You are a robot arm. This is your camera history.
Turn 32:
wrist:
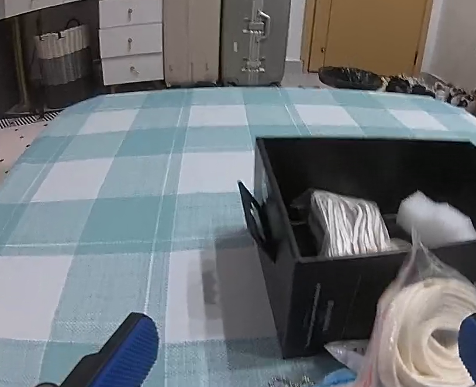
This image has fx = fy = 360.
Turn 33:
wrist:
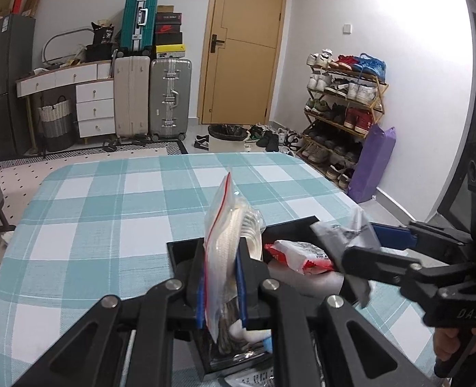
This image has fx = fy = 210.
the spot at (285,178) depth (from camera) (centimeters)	48.9
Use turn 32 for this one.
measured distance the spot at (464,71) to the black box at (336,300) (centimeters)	240.2
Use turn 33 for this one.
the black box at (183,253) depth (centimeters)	18.6
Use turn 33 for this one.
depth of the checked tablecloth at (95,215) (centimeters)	27.7
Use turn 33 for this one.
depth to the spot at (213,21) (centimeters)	164.9
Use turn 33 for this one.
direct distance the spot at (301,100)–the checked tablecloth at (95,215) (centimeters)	226.6
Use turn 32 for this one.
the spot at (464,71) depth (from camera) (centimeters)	190.6
